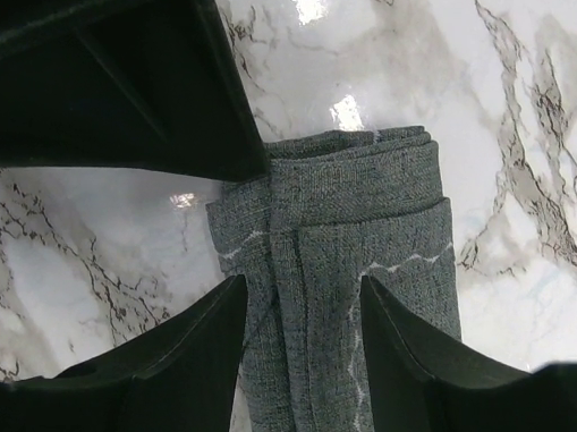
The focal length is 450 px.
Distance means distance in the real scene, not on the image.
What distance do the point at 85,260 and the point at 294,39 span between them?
0.123m

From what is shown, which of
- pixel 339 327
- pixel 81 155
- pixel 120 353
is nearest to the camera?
pixel 120 353

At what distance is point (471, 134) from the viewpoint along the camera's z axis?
0.640ft

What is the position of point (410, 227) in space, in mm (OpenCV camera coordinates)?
(46, 4, 163)

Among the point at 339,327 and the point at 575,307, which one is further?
the point at 575,307

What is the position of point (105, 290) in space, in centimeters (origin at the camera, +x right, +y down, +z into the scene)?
(-7.2, 3.0, 17.9)

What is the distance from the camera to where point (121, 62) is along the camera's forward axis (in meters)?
0.098

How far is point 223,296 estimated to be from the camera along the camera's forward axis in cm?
12.2

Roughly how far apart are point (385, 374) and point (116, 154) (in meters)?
0.087

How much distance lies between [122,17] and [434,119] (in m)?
0.142

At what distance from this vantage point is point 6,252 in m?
0.176

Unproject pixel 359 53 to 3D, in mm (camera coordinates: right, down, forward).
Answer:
(31, -69, 191)

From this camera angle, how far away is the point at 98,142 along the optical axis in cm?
11.5

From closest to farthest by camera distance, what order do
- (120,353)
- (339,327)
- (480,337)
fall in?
(120,353) < (339,327) < (480,337)

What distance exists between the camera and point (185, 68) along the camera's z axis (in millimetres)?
107

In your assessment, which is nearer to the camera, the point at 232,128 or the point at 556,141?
the point at 232,128

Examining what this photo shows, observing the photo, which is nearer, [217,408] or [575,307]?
[217,408]

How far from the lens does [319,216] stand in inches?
6.16

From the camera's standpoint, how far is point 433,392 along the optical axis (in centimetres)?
4.6

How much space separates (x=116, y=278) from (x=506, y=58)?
0.637 feet

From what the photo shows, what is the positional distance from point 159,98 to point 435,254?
0.387 ft

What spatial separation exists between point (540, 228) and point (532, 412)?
194 mm

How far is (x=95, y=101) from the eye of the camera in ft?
0.347
